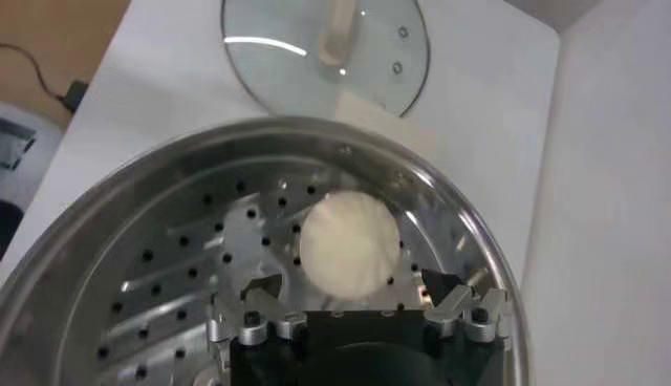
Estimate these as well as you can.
how about pixel [452, 71], is it farther than 77 cm from the camera
Write 1 for yes and 0 for no.
0
the camera and pixel [34, 174] less than 61 cm apart? Write 1 for yes and 0 for no.
0
Work out how far pixel [632, 170] is from pixel [452, 71].
25.3 cm
Distance, pixel [34, 21] to pixel [398, 207]?
130.5 cm
